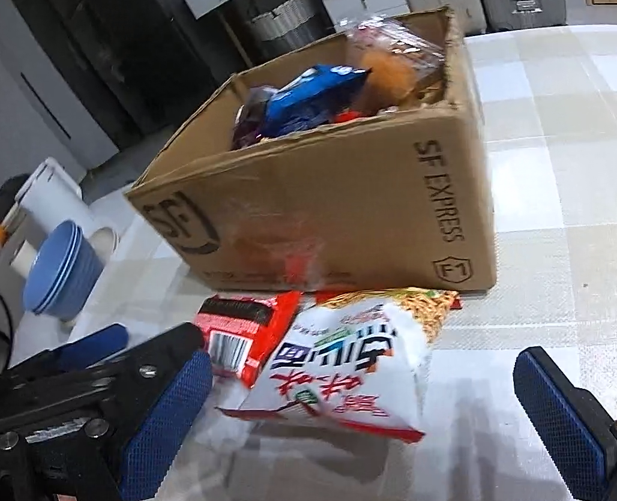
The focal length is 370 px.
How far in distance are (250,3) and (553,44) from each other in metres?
1.848

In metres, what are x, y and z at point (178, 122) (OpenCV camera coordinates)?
(-0.885, -0.836, 2.245)

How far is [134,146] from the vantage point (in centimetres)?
268.8

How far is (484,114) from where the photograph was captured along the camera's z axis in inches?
10.43

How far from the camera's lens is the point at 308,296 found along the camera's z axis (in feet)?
0.742

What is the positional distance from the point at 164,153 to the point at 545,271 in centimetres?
24.9

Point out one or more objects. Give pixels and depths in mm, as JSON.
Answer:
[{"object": "checked tablecloth", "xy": [616, 168], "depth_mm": 172}, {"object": "cardboard box", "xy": [346, 198], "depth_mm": 149}]

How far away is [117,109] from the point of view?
235.7cm

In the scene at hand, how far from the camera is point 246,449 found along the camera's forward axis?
18.6cm

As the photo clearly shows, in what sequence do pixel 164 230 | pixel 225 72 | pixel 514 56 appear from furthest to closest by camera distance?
pixel 225 72 > pixel 514 56 > pixel 164 230

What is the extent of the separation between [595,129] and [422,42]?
0.497 ft

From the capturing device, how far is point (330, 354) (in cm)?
14.7

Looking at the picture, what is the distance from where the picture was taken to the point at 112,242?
1.977 ft

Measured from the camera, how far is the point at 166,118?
7.431 ft

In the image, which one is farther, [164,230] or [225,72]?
[225,72]

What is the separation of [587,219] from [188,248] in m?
0.247

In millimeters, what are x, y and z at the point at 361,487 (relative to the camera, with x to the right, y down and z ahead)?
(21, 110, 144)

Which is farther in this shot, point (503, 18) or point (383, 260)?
point (503, 18)
